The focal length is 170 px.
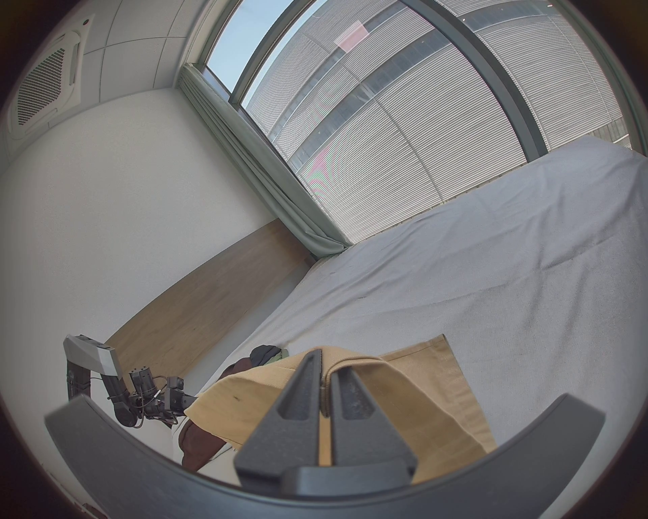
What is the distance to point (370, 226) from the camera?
117.6 centimetres

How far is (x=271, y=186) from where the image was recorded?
1170 mm

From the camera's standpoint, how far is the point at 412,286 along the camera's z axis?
1.415 ft

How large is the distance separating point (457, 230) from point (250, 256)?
112.2cm

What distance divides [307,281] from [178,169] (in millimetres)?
1238

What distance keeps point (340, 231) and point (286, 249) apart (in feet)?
1.408

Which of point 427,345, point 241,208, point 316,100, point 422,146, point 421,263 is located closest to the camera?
point 427,345

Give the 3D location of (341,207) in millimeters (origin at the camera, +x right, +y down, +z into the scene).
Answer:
(134, -363, 1208)

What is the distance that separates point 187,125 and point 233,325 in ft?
5.624

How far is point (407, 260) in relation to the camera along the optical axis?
0.562 metres

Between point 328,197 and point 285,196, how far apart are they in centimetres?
31.3

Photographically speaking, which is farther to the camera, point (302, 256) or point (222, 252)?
point (302, 256)

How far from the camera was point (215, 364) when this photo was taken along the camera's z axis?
29.64 inches

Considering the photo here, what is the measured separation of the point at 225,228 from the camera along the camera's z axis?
1.087 metres

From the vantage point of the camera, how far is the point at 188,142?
1.048m

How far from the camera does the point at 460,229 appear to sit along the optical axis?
47.9 cm

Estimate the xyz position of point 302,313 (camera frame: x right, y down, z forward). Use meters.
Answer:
(-0.083, 0.226, 0.716)

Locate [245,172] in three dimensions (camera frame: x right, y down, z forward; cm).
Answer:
(-58.6, -66.2, 119.1)

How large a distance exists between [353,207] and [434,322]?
0.997 m

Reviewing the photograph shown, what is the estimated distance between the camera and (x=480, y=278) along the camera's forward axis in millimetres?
286

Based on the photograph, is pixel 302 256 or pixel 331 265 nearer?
pixel 331 265

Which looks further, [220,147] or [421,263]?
[220,147]

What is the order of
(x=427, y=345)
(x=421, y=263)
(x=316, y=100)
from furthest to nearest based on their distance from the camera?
(x=316, y=100) → (x=421, y=263) → (x=427, y=345)
